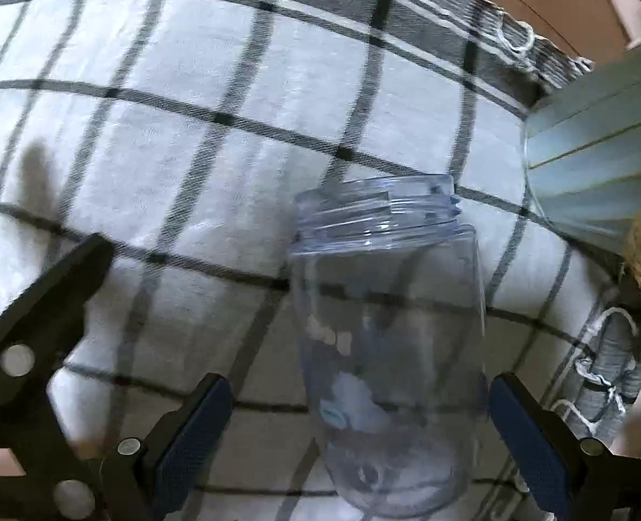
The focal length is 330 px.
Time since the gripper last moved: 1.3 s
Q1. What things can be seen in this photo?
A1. There is a clear plastic jar, a black and white checked cloth, a pale blue-green object at the right edge, a grey bundle with white string, and the black gripper's jaws.

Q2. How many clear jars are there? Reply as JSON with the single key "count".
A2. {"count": 1}

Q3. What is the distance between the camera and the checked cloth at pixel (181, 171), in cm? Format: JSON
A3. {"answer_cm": 12.6}

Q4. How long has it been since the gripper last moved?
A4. 1.3 seconds

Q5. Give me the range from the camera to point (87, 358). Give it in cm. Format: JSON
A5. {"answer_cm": 12.4}

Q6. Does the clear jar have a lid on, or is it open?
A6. The clear jar is open, with no lid on it.

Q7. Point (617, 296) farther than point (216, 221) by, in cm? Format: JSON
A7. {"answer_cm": 4.7}

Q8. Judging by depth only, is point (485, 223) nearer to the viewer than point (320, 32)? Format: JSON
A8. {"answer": false}

